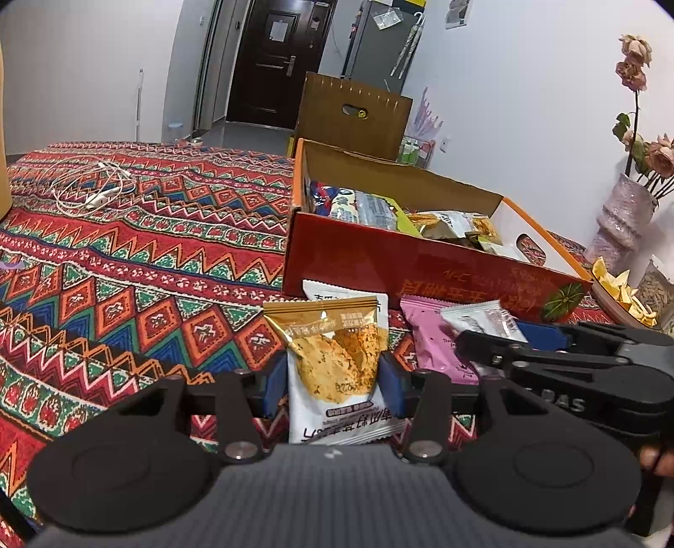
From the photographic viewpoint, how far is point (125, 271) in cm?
20.6

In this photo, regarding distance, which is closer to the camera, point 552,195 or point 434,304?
point 434,304

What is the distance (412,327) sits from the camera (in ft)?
0.73

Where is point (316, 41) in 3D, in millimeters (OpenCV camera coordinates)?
(-255, -3312, 3430)

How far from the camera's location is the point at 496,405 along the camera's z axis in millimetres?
75

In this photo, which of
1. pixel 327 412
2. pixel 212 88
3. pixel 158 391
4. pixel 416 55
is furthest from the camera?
pixel 212 88

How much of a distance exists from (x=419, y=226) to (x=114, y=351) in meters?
0.33

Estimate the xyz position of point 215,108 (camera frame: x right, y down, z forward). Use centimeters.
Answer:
(-157.8, -225.9, 348.8)

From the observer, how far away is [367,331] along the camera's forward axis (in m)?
0.16

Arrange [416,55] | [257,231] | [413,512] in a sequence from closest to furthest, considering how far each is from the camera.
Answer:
[413,512] → [257,231] → [416,55]

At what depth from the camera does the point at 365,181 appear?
0.41 meters

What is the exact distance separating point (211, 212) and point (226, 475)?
30.2cm

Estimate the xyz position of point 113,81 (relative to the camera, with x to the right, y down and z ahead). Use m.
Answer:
(-1.821, -1.633, 1.707)

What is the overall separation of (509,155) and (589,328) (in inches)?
48.77

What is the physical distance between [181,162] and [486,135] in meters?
1.39

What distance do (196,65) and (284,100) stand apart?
1.80 meters

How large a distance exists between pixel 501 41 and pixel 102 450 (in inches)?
73.43

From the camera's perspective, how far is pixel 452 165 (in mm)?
1587

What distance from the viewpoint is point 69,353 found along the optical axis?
13.7 cm

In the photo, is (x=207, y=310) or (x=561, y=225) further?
(x=561, y=225)

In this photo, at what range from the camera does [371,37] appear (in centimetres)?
216.4

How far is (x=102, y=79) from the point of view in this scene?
1.66 m
